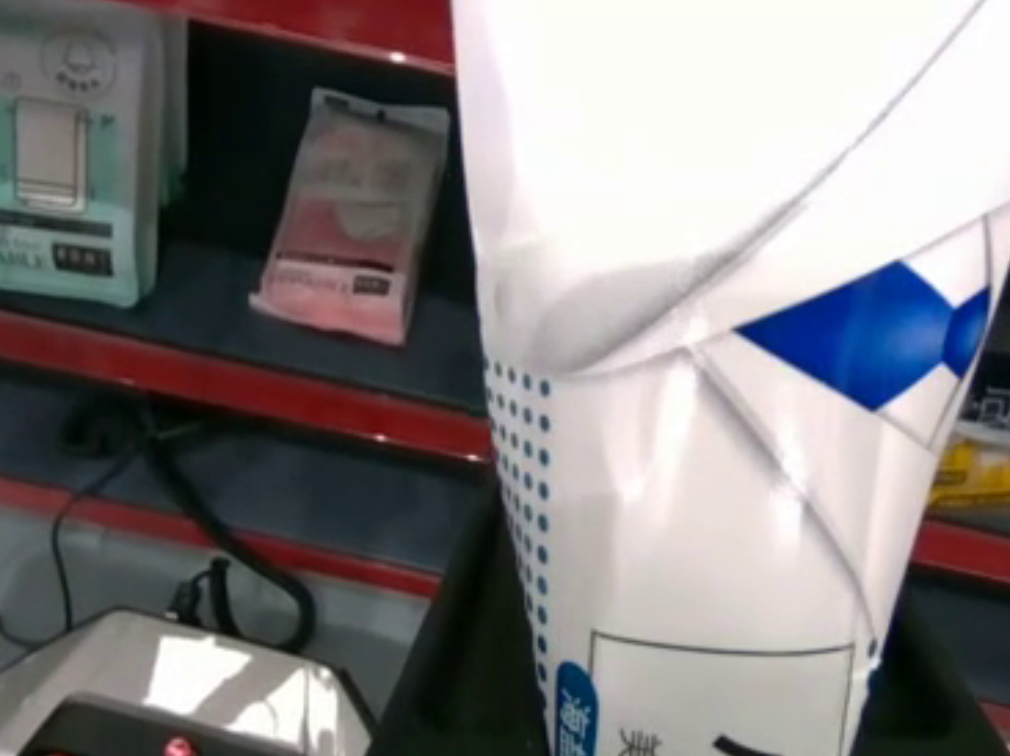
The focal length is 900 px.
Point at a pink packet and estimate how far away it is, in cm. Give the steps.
Position in the image: (343, 263)
Edge pixels: (289, 197), (426, 229)
Span in pixels = √((426 - 289)² + (229 - 197)²) = 141 px
Real span ≈ 11.4 cm
Distance from the camera = focal length × real span / span in pixels = 900 × 11.4 / 141 = 72.8 cm
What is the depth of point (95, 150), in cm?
69.5
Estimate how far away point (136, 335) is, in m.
0.727
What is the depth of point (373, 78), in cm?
78.1
